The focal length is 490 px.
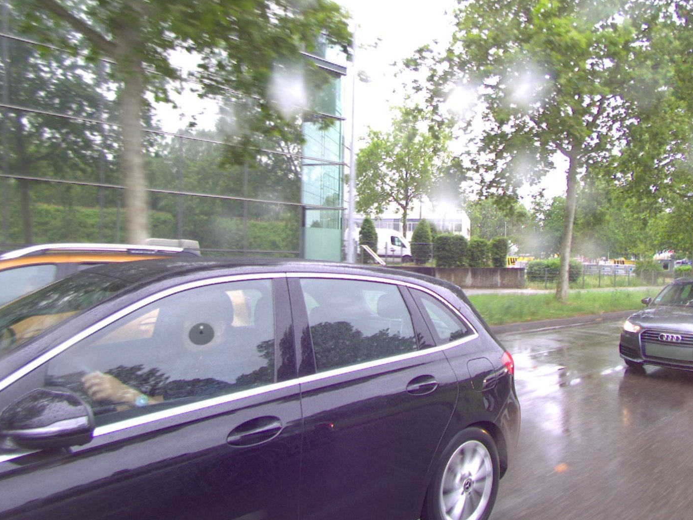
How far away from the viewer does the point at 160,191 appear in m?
17.5

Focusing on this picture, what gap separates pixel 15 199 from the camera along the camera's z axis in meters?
15.0

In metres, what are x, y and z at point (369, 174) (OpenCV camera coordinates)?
(2.08, -7.23, 43.30)

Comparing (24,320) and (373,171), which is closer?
(24,320)

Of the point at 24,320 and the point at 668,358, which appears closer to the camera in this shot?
the point at 24,320

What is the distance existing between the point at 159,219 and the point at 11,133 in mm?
4806

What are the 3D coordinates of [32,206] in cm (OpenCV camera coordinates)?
(-947, -157, 1531)

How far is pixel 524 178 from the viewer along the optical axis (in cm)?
2133

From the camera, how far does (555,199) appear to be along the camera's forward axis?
46.7 meters

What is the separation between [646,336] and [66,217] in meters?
16.0

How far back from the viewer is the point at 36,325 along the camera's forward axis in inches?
106

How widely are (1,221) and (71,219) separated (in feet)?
5.84

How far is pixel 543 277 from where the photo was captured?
3376cm

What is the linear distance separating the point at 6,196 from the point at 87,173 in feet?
7.50

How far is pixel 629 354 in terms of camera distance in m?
7.20

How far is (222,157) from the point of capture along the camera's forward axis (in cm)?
1213

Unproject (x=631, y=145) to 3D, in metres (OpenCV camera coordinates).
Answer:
(11.72, -4.53, 19.89)

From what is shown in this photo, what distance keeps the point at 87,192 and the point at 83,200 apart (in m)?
0.30

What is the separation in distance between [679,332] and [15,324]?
24.1ft

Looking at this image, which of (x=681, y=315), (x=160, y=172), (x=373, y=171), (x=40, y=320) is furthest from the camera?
(x=373, y=171)

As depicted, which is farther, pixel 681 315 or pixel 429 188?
pixel 429 188

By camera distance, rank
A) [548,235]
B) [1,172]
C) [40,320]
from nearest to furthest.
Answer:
[40,320], [1,172], [548,235]

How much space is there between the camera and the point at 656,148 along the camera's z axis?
21.3m
